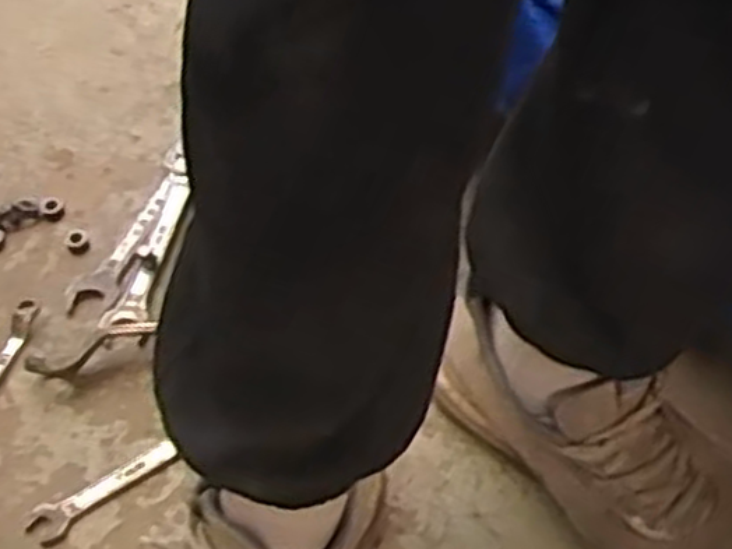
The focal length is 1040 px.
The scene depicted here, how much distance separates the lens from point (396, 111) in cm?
39.8

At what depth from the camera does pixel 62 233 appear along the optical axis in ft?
2.885

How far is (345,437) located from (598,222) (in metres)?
0.170

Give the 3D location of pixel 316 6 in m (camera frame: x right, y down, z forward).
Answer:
(-0.018, -0.095, 0.365)

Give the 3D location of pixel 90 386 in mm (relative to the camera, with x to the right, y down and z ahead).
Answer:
(-211, 86, 781)

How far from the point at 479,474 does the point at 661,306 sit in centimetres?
23.7

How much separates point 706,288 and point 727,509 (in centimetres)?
19.7

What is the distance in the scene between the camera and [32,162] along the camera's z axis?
937 millimetres

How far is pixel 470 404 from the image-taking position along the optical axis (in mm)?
719

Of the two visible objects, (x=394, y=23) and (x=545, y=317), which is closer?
(x=394, y=23)

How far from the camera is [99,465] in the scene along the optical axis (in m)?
0.740

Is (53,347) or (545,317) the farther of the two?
(53,347)

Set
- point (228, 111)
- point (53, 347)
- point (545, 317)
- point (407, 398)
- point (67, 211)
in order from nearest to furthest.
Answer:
point (228, 111)
point (407, 398)
point (545, 317)
point (53, 347)
point (67, 211)

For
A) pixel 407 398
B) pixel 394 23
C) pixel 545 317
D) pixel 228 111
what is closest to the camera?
pixel 394 23

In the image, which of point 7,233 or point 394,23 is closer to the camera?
point 394,23

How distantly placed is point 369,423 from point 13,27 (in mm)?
725

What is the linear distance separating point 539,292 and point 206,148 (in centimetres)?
23.1

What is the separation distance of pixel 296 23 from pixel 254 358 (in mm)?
195

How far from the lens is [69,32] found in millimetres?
1057

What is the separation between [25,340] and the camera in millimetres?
810

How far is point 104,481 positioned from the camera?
731 mm

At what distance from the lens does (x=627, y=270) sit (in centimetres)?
53.6

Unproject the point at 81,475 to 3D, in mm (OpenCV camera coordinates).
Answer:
(-205, 145, 736)
